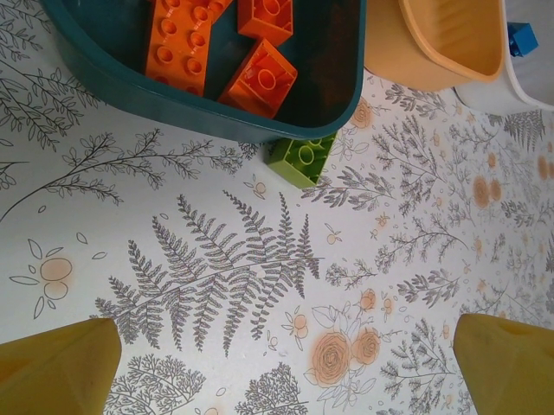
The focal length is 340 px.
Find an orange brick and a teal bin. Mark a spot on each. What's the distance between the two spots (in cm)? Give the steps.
Orange brick: at (258, 88), depth ≈ 20.8 cm
Teal bin: at (102, 35), depth ≈ 17.8 cm
Offset across the image ≈ 8.3 cm
Depth offset = 20.8 − 17.8 = 3.0 cm
Straight-line distance = √(offset across the image² + depth offset²) = √(8.3² + 3.0²) = 8.8 cm
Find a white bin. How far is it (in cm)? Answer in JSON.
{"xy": [500, 94], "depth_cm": 35.5}
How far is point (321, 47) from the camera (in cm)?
22.7
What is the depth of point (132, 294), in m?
0.180
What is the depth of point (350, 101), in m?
0.192
